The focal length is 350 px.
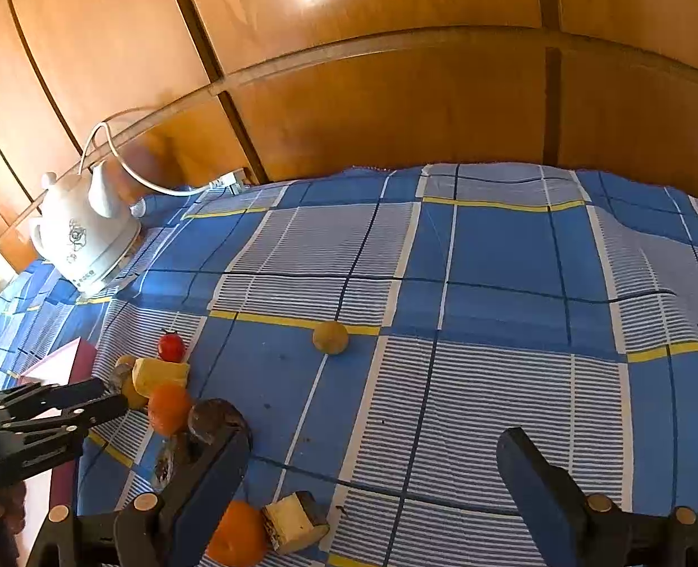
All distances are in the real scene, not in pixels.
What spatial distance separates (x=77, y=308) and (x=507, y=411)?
1.892 ft

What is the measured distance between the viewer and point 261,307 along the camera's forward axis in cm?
29.1

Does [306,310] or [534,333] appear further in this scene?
[306,310]

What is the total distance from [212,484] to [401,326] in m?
0.18

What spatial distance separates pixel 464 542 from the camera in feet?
0.44

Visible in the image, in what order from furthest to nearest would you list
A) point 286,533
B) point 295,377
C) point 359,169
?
point 359,169 > point 295,377 > point 286,533

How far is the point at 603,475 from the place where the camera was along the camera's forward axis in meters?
0.13

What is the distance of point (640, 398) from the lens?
0.497 ft

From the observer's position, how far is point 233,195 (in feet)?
1.53

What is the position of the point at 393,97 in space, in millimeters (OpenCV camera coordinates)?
(46, -213, 349)

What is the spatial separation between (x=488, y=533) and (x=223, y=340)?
0.25 metres

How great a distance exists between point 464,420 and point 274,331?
161 mm

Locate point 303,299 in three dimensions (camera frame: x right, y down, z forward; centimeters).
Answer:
(-3.8, 1.3, 28.3)

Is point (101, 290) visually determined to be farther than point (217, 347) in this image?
Yes

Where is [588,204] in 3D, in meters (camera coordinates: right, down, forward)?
(0.220, -0.082, 0.260)

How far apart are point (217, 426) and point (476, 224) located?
0.863ft

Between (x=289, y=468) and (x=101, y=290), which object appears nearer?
(x=289, y=468)

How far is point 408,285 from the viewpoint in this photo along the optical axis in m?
0.26

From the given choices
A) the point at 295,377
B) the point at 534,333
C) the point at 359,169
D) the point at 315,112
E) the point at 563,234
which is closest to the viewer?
the point at 534,333

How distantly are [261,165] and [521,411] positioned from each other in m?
0.45

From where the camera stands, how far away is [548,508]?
0.197ft

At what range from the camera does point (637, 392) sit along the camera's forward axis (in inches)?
6.10

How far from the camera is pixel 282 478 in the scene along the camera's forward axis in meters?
0.19
